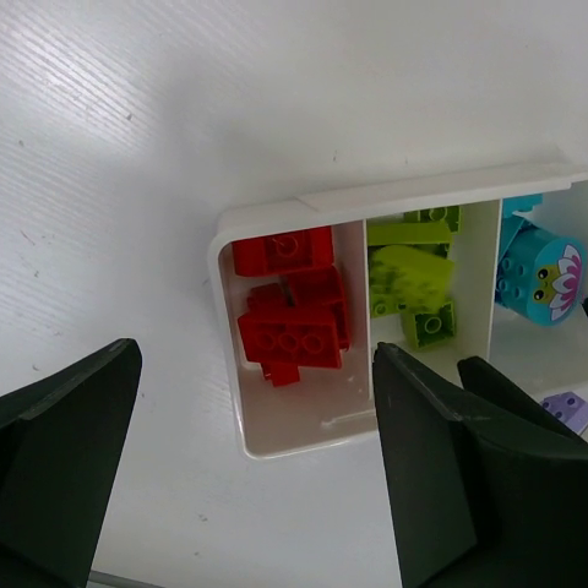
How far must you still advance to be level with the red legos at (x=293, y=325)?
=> 8.9 cm
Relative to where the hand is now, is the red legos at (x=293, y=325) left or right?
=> Right
